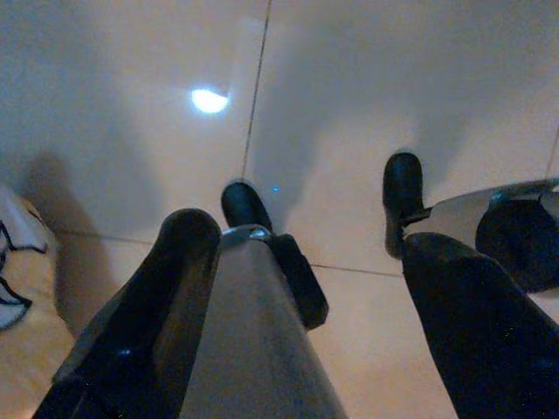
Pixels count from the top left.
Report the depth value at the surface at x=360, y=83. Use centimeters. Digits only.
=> 56.1
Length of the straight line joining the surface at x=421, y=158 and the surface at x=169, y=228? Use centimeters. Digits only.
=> 56.9
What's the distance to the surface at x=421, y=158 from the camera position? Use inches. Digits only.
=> 23.3
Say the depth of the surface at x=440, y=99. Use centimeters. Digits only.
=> 57.5
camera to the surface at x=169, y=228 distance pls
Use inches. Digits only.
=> 3.7
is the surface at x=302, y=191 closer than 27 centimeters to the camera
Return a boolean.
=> False
